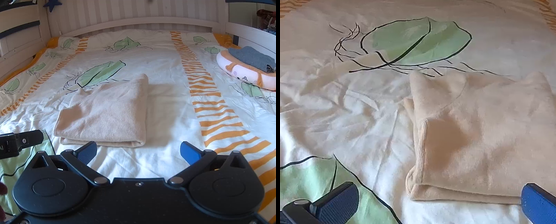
range delta the point at (437, 113) minus the point at (552, 166): 1.6 in
range delta the point at (456, 15) minus the point at (427, 180): 19.1 in
range delta the point at (395, 22) minus the point at (343, 117): 12.1 in
